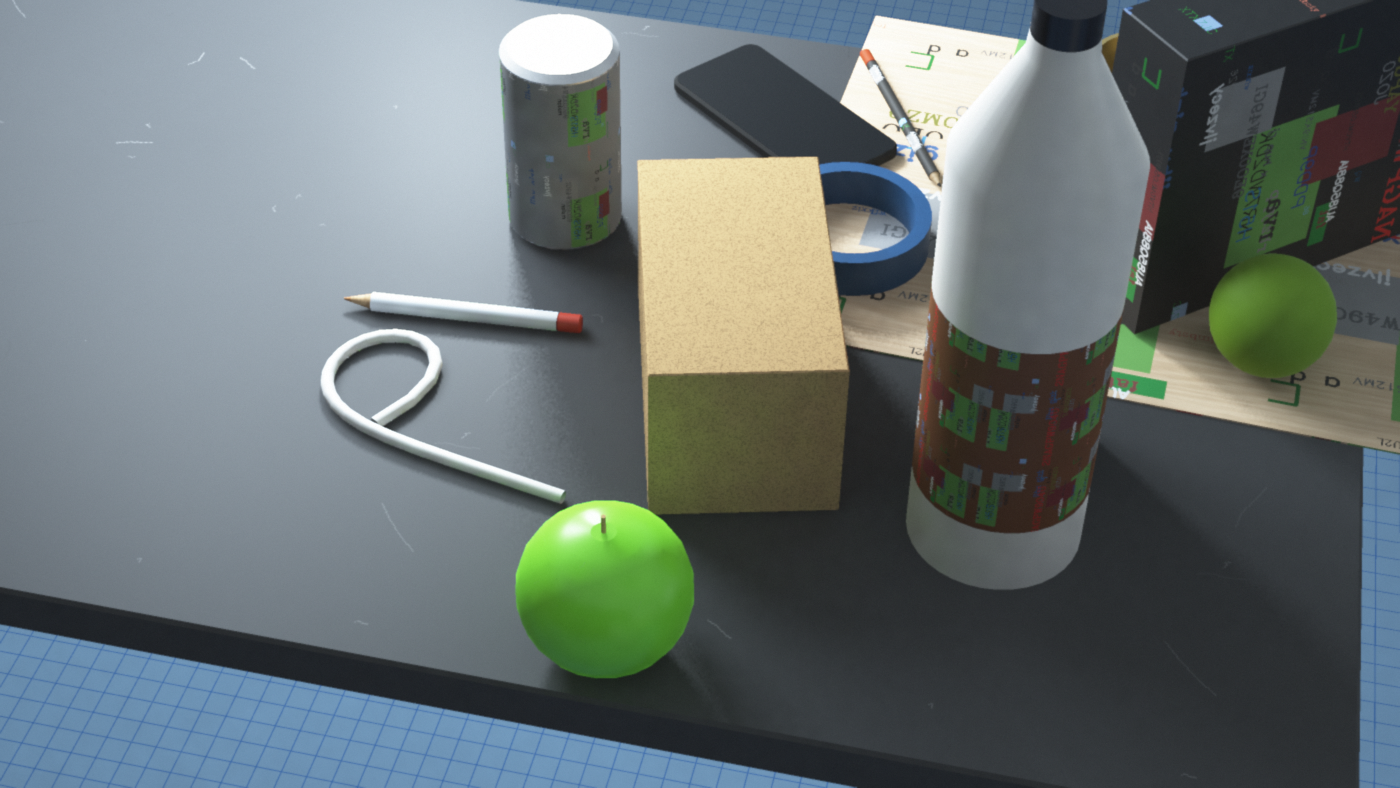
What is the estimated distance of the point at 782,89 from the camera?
1.387 m

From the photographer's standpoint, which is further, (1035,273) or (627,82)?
(627,82)

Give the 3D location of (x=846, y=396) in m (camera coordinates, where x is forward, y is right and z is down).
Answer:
(1.076, 0.071, 0.001)

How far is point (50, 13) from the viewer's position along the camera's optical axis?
1455 mm

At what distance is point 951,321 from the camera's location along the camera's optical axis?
3.288 ft

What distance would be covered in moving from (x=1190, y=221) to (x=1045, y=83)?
11.70 inches

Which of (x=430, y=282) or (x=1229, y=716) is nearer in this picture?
(x=1229, y=716)

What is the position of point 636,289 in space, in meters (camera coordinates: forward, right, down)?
(1.258, -0.036, -0.059)

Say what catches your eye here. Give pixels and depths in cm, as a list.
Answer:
- bottle (1026, 307): 97.1 cm
- box (739, 337): 108.1 cm

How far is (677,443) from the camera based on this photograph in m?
1.092

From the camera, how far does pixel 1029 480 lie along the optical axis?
104.2cm

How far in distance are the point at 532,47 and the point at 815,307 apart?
0.241 m

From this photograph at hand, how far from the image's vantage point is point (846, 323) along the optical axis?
4.057 ft

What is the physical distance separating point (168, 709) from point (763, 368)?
4.403 ft

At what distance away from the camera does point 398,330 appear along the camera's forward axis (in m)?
1.219

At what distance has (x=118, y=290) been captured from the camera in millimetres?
1251

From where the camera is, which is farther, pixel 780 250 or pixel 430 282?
pixel 430 282

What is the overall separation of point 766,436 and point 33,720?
1366 millimetres
